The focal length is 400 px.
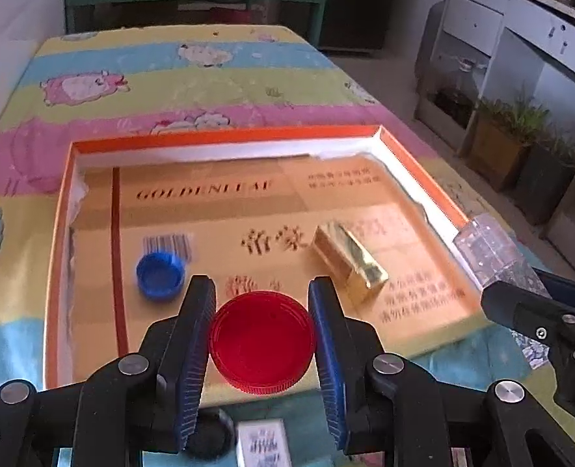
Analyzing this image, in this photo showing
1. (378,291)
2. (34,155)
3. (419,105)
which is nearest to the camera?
(378,291)

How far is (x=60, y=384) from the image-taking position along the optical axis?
0.555 feet

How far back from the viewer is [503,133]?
49.18 inches

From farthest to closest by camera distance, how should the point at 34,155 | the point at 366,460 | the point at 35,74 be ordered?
1. the point at 35,74
2. the point at 34,155
3. the point at 366,460

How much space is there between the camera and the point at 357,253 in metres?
0.269

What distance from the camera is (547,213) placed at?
1.177 meters

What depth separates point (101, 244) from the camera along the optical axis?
0.251 metres

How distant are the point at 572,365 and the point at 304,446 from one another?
0.136m

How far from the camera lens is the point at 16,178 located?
0.293 metres

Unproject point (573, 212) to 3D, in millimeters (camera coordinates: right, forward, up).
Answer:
(973, 1115, 38)

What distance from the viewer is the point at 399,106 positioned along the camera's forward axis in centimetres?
179.4

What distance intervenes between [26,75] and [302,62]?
0.426 meters

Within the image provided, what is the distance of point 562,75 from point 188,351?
67.50 inches

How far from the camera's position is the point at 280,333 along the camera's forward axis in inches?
4.50

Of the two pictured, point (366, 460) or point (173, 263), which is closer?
point (366, 460)

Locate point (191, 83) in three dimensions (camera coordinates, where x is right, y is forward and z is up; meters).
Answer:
(-0.122, 0.475, 0.189)

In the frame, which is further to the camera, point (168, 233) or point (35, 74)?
point (35, 74)

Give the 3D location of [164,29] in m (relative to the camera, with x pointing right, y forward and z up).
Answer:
(-0.222, 0.639, 0.367)

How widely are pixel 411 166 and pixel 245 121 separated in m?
0.183

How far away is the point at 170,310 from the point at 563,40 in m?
1.314

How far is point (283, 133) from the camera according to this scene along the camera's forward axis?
1.173ft

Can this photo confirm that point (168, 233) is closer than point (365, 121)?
Yes

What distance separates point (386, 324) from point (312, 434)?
9.1 centimetres
